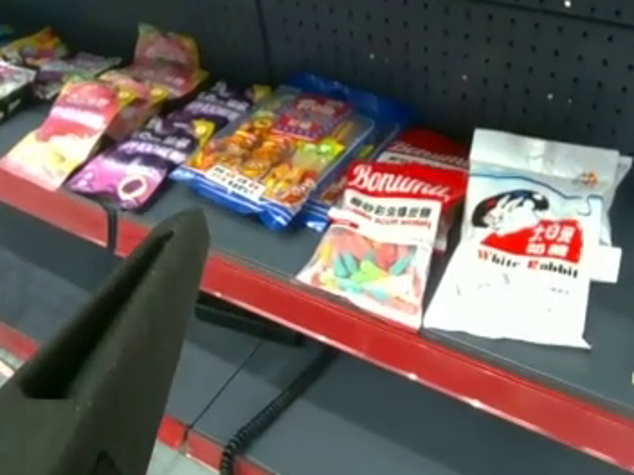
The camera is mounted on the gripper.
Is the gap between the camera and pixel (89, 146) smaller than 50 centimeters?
no
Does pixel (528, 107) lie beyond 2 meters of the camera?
no
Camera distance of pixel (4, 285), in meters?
Estimated at 1.187 meters.
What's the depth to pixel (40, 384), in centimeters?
Depth: 8.5 centimeters.
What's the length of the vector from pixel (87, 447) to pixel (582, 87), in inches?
~24.9 inches
